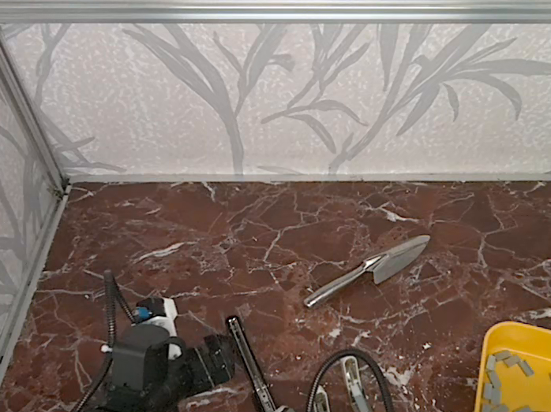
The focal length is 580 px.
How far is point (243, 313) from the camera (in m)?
1.029
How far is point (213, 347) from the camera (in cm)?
80.2
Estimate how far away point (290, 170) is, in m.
1.263
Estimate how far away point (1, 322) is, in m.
1.064
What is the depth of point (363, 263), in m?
1.072
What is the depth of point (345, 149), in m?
1.227
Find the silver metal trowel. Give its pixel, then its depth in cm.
(384, 265), 108.1 cm
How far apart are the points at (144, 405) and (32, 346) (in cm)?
42.2
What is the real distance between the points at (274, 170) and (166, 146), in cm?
23.3
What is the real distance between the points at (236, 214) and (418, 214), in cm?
37.1
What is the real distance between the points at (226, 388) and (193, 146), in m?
0.526
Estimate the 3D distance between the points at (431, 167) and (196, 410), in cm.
70.6
